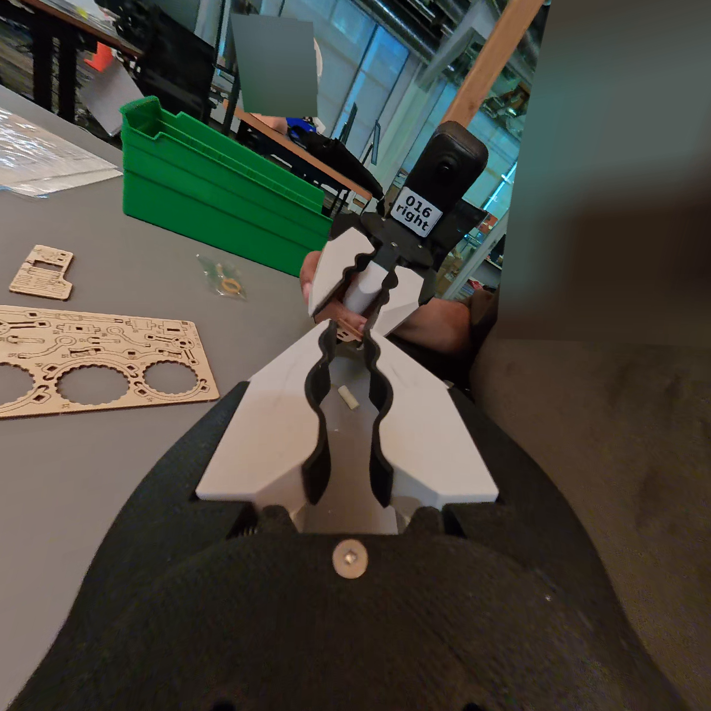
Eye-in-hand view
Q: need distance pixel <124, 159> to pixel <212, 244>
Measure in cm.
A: Somewhere around 11 cm.
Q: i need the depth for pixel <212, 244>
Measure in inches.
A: Depth: 16 in.
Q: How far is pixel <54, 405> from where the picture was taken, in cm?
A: About 16 cm.
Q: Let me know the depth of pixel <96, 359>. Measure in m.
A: About 0.19 m.
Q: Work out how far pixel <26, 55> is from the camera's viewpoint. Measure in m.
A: I'd say 2.85 m.
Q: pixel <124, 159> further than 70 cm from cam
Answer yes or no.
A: No.
